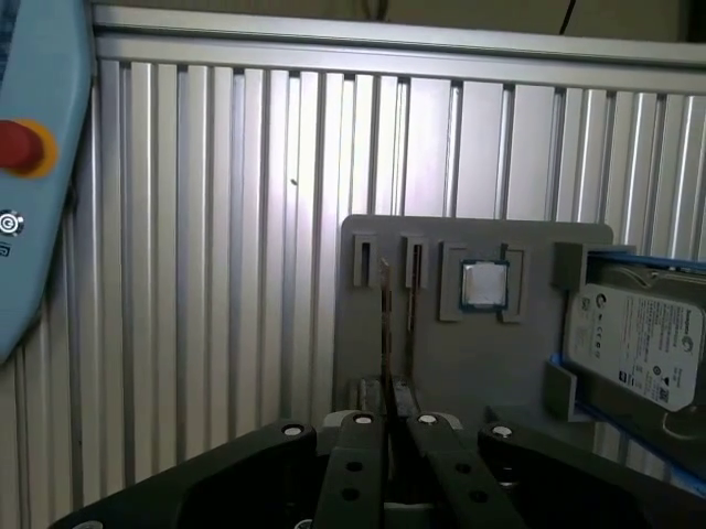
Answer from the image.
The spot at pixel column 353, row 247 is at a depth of 31.1 centimetres.
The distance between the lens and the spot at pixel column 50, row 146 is 27.7 centimetres.
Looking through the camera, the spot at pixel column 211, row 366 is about 33.2 centimetres away.
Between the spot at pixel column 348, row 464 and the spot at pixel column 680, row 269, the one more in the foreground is the spot at pixel column 348, row 464.
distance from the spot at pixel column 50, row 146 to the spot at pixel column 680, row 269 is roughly 38.0 centimetres
